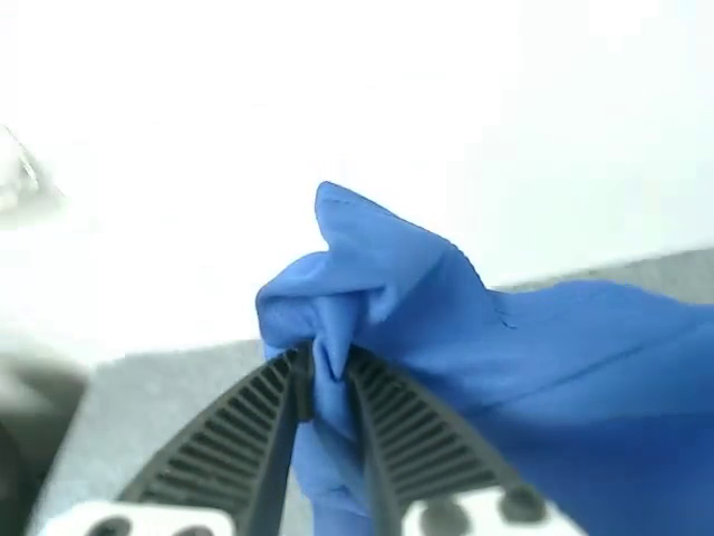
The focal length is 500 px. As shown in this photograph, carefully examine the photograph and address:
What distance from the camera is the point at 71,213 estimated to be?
1.459ft

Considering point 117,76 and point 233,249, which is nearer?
point 117,76

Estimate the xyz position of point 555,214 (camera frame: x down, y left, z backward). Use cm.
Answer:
(-4.9, -18.2, -45.8)

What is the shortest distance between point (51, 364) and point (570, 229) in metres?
0.62

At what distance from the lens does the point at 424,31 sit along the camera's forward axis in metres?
0.34

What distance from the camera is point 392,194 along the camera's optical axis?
16.99 inches

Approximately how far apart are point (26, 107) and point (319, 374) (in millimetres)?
378

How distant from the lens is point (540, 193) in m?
0.44

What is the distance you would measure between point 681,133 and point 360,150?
0.25 meters

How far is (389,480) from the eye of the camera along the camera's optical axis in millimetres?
87

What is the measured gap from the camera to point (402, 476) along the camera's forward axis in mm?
87

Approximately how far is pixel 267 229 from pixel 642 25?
0.32 metres

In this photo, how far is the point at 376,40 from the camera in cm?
34.5

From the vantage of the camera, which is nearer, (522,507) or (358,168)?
(522,507)

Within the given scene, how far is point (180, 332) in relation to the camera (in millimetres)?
574

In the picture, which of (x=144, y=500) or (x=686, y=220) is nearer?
(x=144, y=500)

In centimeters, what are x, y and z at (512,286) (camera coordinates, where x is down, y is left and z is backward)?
(1.7, -16.0, -51.1)

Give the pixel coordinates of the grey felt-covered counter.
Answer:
[146,391]
